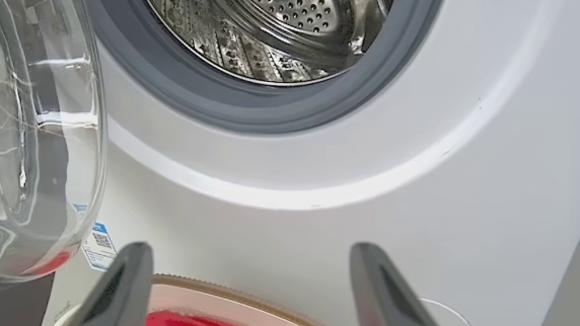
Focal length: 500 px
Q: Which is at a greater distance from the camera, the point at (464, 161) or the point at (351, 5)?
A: point at (351, 5)
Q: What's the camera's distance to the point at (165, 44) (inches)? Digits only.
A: 21
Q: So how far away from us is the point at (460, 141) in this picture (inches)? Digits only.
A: 16
